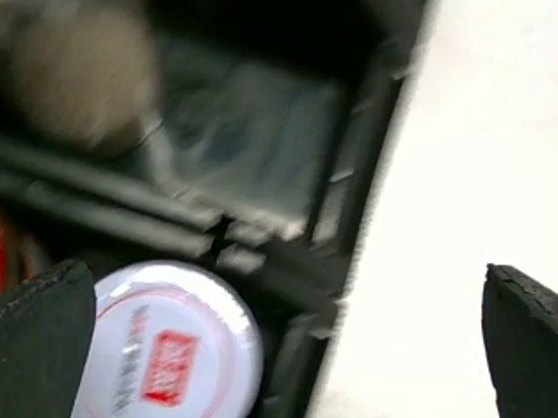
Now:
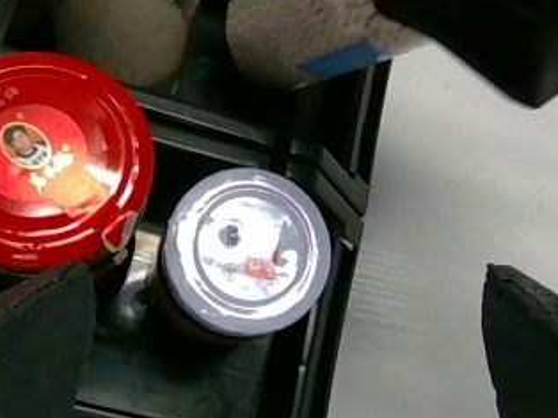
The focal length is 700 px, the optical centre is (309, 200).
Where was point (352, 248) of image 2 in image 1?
[323, 338]
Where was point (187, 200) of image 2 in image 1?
hidden
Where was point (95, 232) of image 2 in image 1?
out of view
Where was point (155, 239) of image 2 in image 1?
hidden
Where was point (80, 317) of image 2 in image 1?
on the gripper
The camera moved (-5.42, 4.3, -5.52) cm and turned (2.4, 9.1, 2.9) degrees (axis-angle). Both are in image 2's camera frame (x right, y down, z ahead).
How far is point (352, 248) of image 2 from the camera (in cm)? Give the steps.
Match in image 1: (323, 338)
Lens distortion: small
With the camera's turn undone = (323, 338) rotated by (-2.4, -9.1, -2.9) degrees = (219, 372)
Disparity in x = 219 − 352 = -133 px
Pixels from centre = 219 − 309 = -90 px
Depth = (focal length × move right − pixels from centre × move ahead) / disparity = (700 × (-5.42) − (-90) × (-5.52)) / (-133) = (-3794 − 496.8) / (-133) = -4290.8 / (-133) = 32.3 cm
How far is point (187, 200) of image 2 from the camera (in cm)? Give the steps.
Match in image 1: hidden, so can't triangulate
Depth by eye ≈ 25.0 cm
